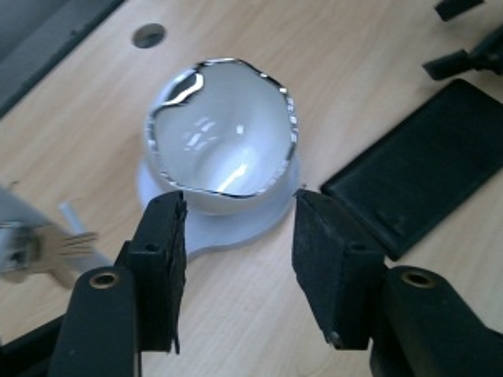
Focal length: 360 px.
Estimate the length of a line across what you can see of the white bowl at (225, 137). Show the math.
True size ≈ 11.8 cm
Edges: (162, 94), (282, 178)
Apparent size = √((282 − 162)² + (178 − 94)²) = 146 px
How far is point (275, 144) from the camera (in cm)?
34.0
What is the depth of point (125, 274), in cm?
6.9
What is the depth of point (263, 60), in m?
0.444
